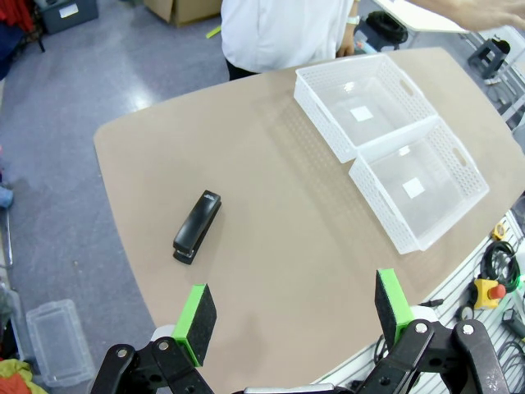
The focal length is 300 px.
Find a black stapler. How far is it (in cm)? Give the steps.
Position in the image: (190, 235)
Opposite edges: (185, 221), (206, 231)
Size in the image = √((206 − 185)² + (231 − 221)²) = 23 px
Actual size ≈ 3.5 cm
Depth = focal length × actual size ÷ size in the image = 300 × 3.5 ÷ 23 = 45.7 cm
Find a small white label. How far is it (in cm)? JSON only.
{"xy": [413, 186], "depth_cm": 59.2}
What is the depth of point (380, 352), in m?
0.561
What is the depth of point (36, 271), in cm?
118.6
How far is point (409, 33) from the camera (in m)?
2.546
